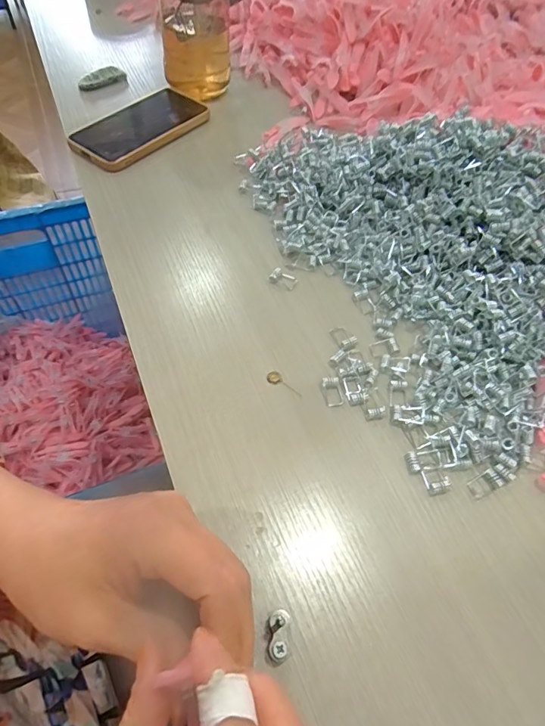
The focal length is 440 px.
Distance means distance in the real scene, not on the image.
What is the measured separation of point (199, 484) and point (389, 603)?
0.137 metres

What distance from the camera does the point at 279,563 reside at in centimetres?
26.9

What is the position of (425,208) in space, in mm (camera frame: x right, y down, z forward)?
(142, -144, 409)

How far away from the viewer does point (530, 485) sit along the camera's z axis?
1.016 ft

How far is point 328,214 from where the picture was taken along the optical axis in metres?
0.435

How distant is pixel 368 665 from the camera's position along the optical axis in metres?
0.245

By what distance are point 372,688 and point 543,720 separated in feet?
0.308

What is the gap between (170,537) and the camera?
0.177m

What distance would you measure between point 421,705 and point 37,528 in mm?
221

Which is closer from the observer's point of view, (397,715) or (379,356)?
(397,715)

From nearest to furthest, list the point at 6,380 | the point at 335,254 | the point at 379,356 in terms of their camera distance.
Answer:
the point at 379,356 < the point at 335,254 < the point at 6,380

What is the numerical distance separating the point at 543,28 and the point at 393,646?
2.961ft

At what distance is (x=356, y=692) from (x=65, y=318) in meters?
1.111

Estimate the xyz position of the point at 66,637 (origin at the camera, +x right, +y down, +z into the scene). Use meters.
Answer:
(-0.085, 0.113, 0.182)

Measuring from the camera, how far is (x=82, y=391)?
92.6 centimetres

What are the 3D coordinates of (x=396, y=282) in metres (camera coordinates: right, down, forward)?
(0.111, -0.072, 0.393)

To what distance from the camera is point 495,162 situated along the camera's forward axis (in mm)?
400

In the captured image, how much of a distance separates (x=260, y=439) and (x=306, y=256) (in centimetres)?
18.8

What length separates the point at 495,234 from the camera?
1.228 feet

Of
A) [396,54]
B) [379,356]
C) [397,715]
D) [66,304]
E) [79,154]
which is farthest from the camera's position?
[66,304]

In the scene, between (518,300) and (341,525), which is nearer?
(341,525)

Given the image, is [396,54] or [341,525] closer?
[341,525]

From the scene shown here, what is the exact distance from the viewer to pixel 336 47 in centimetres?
57.2
